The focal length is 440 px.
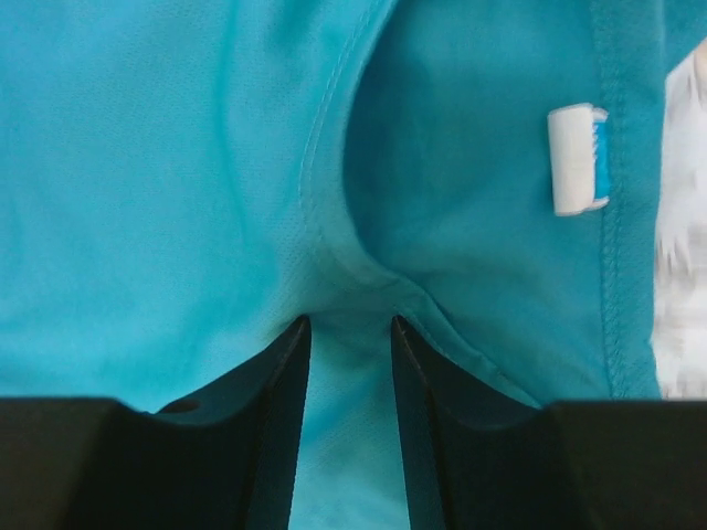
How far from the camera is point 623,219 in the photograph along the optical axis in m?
0.119

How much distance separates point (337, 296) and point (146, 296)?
73 millimetres

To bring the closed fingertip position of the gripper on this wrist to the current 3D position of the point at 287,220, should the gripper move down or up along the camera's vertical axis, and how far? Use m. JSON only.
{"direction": "up", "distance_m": 0.035}

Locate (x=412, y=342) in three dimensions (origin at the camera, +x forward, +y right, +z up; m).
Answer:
(0.115, 0.016, -0.019)

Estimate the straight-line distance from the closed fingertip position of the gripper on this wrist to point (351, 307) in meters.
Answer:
0.006

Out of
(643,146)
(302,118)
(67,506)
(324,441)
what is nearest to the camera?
(67,506)

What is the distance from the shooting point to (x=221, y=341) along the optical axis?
0.515 ft

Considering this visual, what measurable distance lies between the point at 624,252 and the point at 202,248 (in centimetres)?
13.2

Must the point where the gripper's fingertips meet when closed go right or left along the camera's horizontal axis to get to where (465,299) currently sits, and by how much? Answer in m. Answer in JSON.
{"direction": "right", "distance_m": 0.037}

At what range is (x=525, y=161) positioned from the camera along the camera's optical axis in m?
0.127

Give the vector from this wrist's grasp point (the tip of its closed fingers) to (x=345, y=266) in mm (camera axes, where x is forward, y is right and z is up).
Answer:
(-9, -1, 20)

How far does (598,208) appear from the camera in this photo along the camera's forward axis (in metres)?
0.121

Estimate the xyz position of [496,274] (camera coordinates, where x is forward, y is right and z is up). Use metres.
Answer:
(0.135, 0.044, -0.001)

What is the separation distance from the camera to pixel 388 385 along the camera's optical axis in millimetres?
157

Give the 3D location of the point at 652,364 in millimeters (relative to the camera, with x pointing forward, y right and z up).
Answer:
(123, 85, -27)

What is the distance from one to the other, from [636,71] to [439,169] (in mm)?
55

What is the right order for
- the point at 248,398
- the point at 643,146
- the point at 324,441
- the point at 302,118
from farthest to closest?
the point at 324,441 > the point at 302,118 > the point at 643,146 > the point at 248,398

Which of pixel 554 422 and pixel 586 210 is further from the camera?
pixel 586 210

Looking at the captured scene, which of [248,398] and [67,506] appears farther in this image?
[248,398]

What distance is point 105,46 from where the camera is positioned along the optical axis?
0.448ft

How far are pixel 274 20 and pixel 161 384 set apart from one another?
5.31 inches

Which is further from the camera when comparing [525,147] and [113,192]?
[113,192]

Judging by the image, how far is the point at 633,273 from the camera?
0.399 feet

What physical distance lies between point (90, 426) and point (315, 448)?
5.56 inches

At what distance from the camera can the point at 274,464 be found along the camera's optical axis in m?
0.085

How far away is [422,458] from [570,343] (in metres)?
0.072

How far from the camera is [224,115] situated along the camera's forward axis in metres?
0.138
